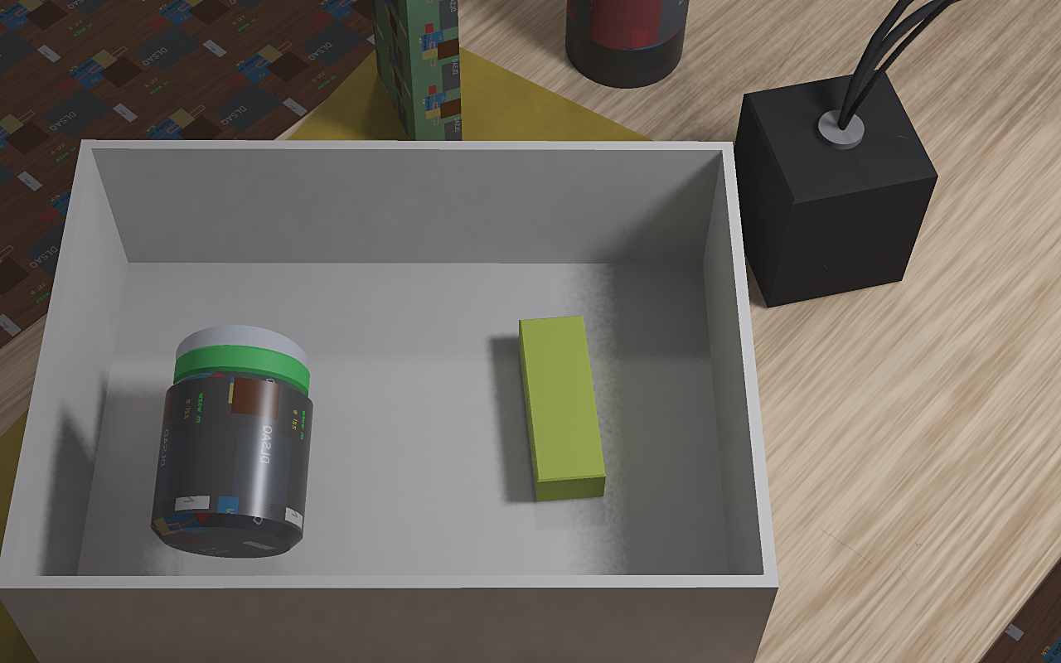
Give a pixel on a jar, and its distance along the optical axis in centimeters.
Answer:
(234,453), 83.3 centimeters

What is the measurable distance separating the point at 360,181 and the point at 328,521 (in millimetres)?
213

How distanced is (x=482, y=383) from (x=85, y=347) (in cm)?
24.6

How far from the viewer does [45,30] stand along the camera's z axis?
95.80 inches

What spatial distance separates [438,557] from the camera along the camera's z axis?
3.149ft

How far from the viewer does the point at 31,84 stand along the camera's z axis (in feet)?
7.780

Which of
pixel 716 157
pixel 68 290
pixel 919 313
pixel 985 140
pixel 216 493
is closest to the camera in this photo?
pixel 216 493

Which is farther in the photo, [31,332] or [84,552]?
[31,332]

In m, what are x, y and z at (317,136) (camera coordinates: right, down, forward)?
(-0.152, -0.139, 1.148)

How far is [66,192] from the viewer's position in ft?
7.407

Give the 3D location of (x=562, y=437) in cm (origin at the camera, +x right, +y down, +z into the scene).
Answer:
(1.9, 6.4, 97.6)

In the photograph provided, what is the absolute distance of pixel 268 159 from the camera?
3.255ft

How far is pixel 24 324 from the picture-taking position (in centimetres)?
213.1

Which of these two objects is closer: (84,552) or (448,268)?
(84,552)

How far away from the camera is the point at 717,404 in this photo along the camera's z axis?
1010mm

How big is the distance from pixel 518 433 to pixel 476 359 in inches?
2.42

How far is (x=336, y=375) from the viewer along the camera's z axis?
1031 millimetres

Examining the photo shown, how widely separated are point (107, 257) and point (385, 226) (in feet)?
0.584
